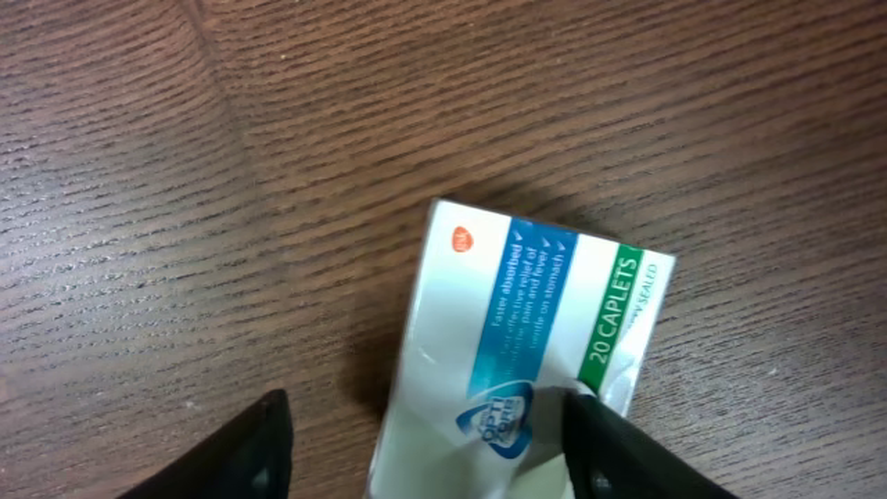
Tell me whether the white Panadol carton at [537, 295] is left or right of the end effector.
right
